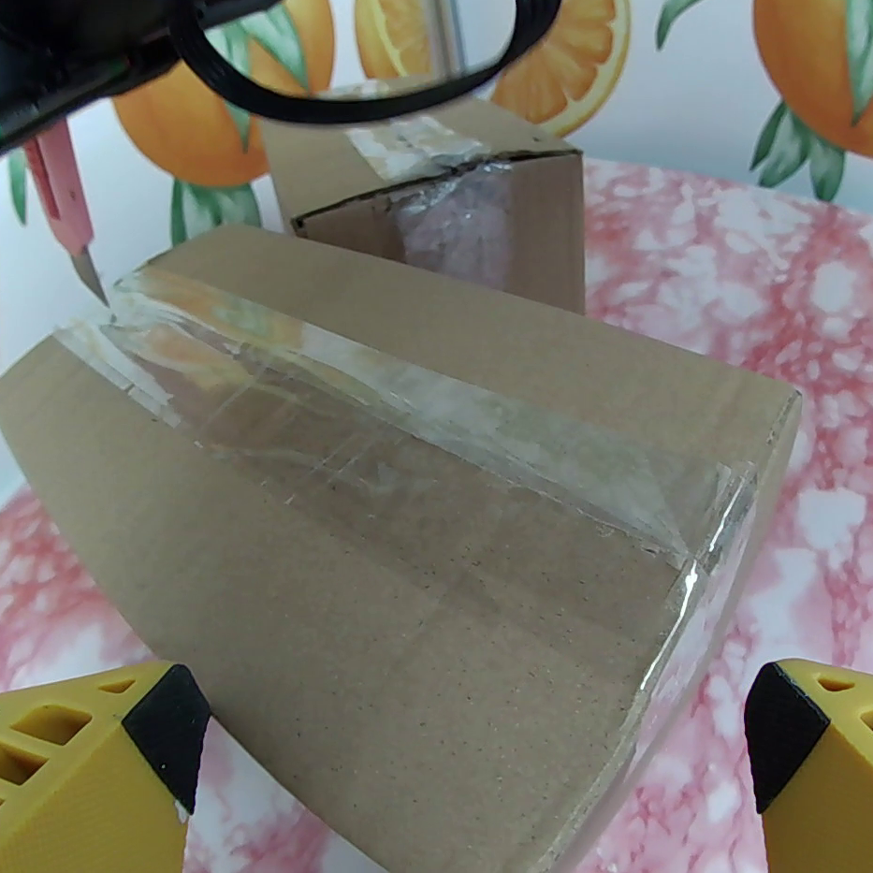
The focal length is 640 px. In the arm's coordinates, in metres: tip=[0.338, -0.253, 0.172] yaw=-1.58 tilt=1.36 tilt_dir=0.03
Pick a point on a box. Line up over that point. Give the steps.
Box: pixel (469, 192)
Going straight down, the gripper lands at: (517, 841)
Offset right in the picture ≈ 0.012 m (measured in the arm's xy plane; from this camera angle, the point appears left of the landing spot)
Offset up in the picture ≈ 0.207 m
Picture right, in the arm's axes = (cos(yaw), sin(yaw)) = (cos(-1.58), sin(-1.58)) = (-0.009, -1.000)
Picture up, in the arm's axes = (-sin(yaw), cos(yaw)) = (1.000, -0.009)
Move = offset right × picture right + offset up × picture up = 0.012 × (-0.009, -1.000) + 0.207 × (1.000, -0.009) = (0.207, -0.014) m
Goal = tip + move = (0.338, -0.253) + (0.207, -0.014) = (0.545, -0.267) m
Length of the move = √(0.207² + (-0.014)²) = 0.207 m
Lined up to begin with (within 0.02 m)? 0.207 ≥ 0.02, so no
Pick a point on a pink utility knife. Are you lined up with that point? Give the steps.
Pink utility knife: pixel (49, 152)
Going straight down, the gripper lands at: (517, 841)
Offset right in the picture ≈ -0.109 m
Offset up in the picture ≈ 0.123 m
Picture right, in the arm's axes = (cos(yaw), sin(yaw)) = (cos(-1.58), sin(-1.58)) = (-0.009, -1.000)
Picture up, in the arm's axes = (-sin(yaw), cos(yaw)) = (1.000, -0.009)
Move = offset right × picture right + offset up × picture up = -0.109 × (-0.009, -1.000) + 0.123 × (1.000, -0.009) = (0.124, 0.108) m
Goal = tip + move = (0.338, -0.253) + (0.124, 0.108) = (0.462, -0.145) m
Length of the move = √(0.124² + 0.108²) = 0.164 m
Lined up (within 0.02 m)? 0.164 ≥ 0.02, so no
